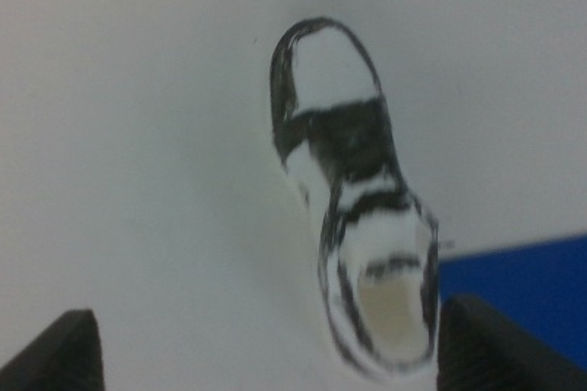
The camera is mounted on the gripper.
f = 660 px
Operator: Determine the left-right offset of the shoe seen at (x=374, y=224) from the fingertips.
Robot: It comes to 40 mm right.
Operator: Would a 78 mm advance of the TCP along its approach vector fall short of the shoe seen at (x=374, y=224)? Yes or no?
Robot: yes
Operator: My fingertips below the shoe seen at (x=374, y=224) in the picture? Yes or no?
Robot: Yes.
